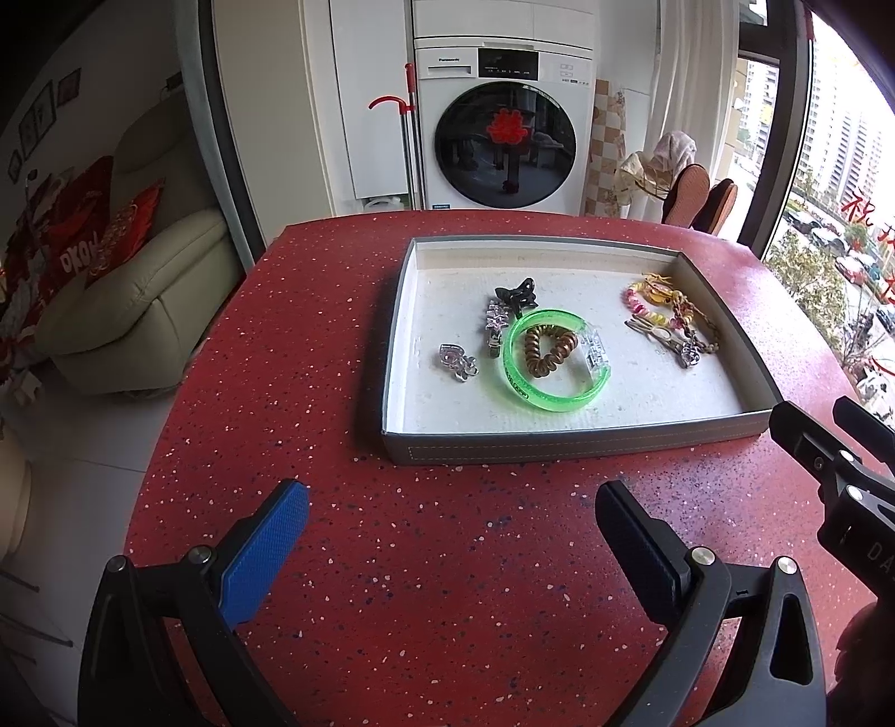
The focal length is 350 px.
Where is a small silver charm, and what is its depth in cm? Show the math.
Pixel: (452, 357)
Opposite edges: (441, 344), (473, 376)
Apparent span = √((473 − 441)² + (376 − 344)²) = 45 px
True span ≈ 3.3 cm
Depth = focal length × true span ÷ apparent span = 350 × 3.3 ÷ 45 = 25.7 cm
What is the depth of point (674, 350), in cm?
24.0
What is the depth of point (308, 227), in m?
0.417
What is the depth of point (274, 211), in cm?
84.9
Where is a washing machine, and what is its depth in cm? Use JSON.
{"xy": [504, 109], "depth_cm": 85.1}
